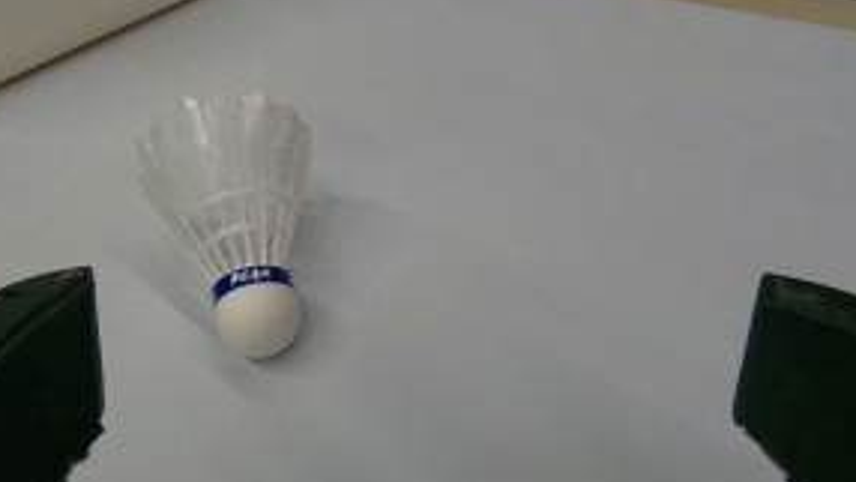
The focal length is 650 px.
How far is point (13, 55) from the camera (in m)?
0.354
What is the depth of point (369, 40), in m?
0.358
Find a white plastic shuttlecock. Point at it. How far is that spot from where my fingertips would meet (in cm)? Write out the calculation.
Where the fingertips would meet: pixel (403, 277), depth ≈ 11.2 cm
White plastic shuttlecock: pixel (222, 166), depth ≈ 20.6 cm
Forward = object depth − fingertip depth = 20.6 − 11.2 = 9.4 cm
Right of the fingertips ≈ -5.0 cm
Down from the fingertips ≈ -3.0 cm
Straight-line distance = √(forward² + right² + down²) = √(9.4² + (-5.0)² + (-3.0)²) = 11.1 cm
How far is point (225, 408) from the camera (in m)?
0.192
